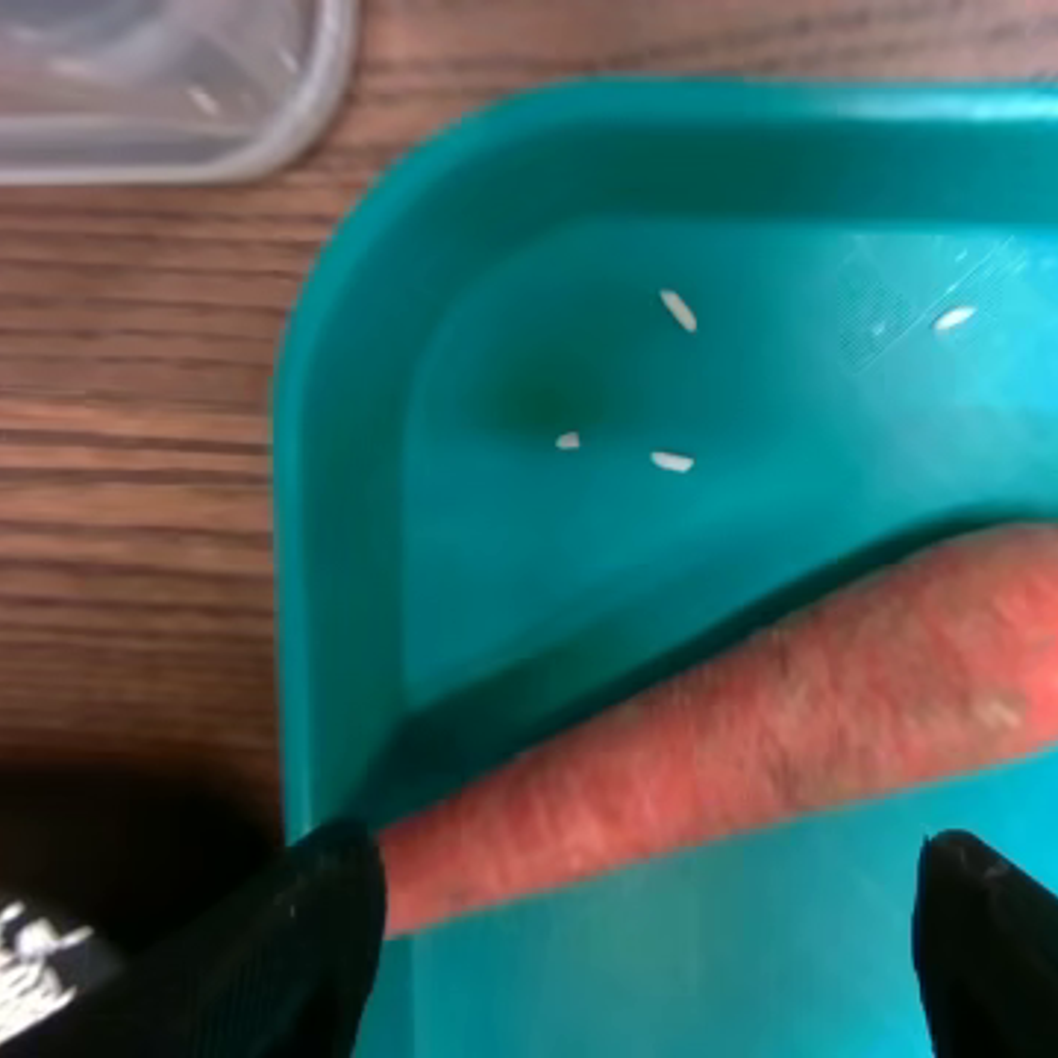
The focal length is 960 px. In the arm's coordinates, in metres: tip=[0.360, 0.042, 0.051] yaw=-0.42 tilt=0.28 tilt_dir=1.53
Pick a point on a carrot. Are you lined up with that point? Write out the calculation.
Carrot: at (827, 721)
Going straight down, the gripper lands at: (668, 755)
Offset right in the picture ≈ 0.020 m
Offset up in the picture ≈ 0.007 m
Picture right, in the arm's axes = (cos(yaw), sin(yaw)) = (cos(-0.42), sin(-0.42)) = (0.913, -0.408)
Picture up, in the arm's axes = (-sin(yaw), cos(yaw)) = (0.408, 0.913)
Move = offset right × picture right + offset up × picture up = 0.020 × (0.913, -0.408) + 0.007 × (0.408, 0.913) = (0.021, -0.002) m
Target = tip + move = (0.360, 0.042) + (0.021, -0.002) = (0.381, 0.040) m
Distance to move = √(0.021² + (-0.002)²) = 0.021 m
Lined up (within 0.02 m)? 0.021 ≥ 0.02, so no
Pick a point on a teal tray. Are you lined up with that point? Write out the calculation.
Teal tray: at (345, 442)
Going straight down, the gripper lands at: (668, 755)
Offset right in the picture ≈ -0.047 m
Offset up in the picture ≈ 0.038 m
Picture right, in the arm's axes = (cos(yaw), sin(yaw)) = (cos(-0.42), sin(-0.42)) = (0.913, -0.408)
Picture up, in the arm's axes = (-sin(yaw), cos(yaw)) = (0.408, 0.913)
Move = offset right × picture right + offset up × picture up = -0.047 × (0.913, -0.408) + 0.038 × (0.408, 0.913) = (-0.027, 0.054) m
Target = tip + move = (0.360, 0.042) + (-0.027, 0.054) = (0.333, 0.096) m
Distance to move = √((-0.027)² + 0.054²) = 0.060 m
Lined up (within 0.02 m)? 0.060 ≥ 0.02, so no
